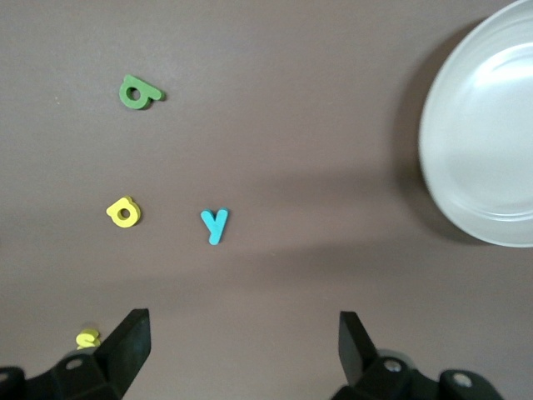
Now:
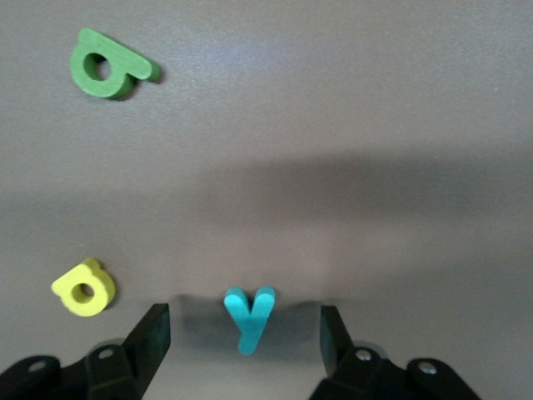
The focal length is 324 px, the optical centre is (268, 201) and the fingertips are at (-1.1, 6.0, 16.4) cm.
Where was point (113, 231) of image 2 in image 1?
[140, 180]
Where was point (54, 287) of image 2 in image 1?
[108, 211]
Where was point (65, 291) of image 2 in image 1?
[113, 213]
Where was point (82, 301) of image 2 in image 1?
[123, 218]
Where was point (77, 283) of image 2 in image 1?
[120, 208]
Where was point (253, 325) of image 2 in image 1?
[217, 228]
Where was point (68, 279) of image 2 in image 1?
[115, 206]
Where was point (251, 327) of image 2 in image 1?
[216, 229]
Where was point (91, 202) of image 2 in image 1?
[127, 165]
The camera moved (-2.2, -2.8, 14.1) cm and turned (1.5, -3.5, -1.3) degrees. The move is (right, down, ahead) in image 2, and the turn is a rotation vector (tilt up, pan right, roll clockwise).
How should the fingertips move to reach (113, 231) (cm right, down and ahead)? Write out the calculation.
Match in image 1: (140, 180)
Lens distortion: small
With the camera's turn undone = (140, 180) rotated by (-1.5, 3.5, 1.3) degrees = (163, 186)
Disparity in x = 163 - 113 = 50 px
Pixels from centre = 163 - 268 = -105 px
Depth = (focal length * move right - pixels from centre * move ahead) / disparity = (324 * (-2.2) - (-105) * 14.1) / 50 = (-712.8 - (-1480.5)) / 50 = 767.7 / 50 = 15.4 cm
Right of the camera = (x - centre x) * depth / focal length = (113 - 268) * 15.4 / 324 = -7.4 cm
Down from the camera = (y - centre y) * depth / focal length = (231 - 201) * 15.4 / 324 = 1.4 cm
Offset = (right, down, depth) - fingertips = (-7.4, 1.4, 15.4) - (-1.1, 6.0, 16.4) = (-6.3, -4.6, -1.0) cm
Between the fingers? no
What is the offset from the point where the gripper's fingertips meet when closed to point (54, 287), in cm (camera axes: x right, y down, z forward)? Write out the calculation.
Match in image 1: (108, 211)
Lens distortion: small
With the camera's turn undone = (108, 211) rotated by (-1.5, 3.5, 1.3) degrees = (132, 216)
Disparity in x = 132 - 54 = 78 px
Pixels from centre = 132 - 268 = -136 px
Depth = (focal length * move right - pixels from centre * move ahead) / disparity = (324 * (-2.2) - (-136) * 14.1) / 78 = (-712.8 - (-1917.6)) / 78 = 1204.8 / 78 = 15.4 cm
Right of the camera: about -10.3 cm
Down from the camera: about 4.2 cm
Offset = (right, down, depth) - fingertips = (-10.3, 4.2, 15.4) - (-1.1, 6.0, 16.4) = (-9.2, -1.8, -1.0) cm
Between the fingers? no
